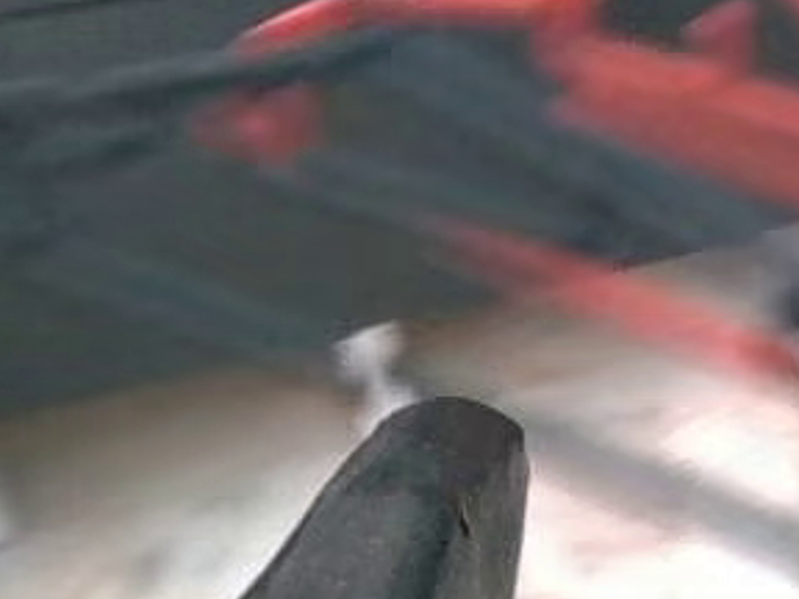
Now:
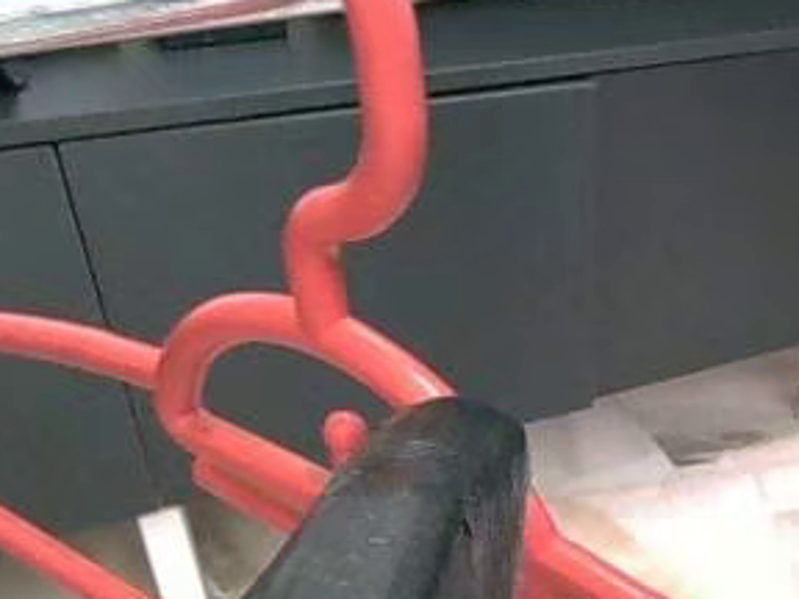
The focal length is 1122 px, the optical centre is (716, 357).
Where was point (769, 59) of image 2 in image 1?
out of view
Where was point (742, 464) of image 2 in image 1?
out of view
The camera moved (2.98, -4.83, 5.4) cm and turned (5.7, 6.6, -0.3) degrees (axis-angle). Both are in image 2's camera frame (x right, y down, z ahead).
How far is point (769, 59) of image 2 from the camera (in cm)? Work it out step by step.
Match in image 1: out of view, so can't triangulate
Depth by eye ≈ 90.7 cm
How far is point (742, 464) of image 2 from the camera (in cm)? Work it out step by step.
Match in image 1: out of view, so can't triangulate
Depth by eye ≈ 126.4 cm
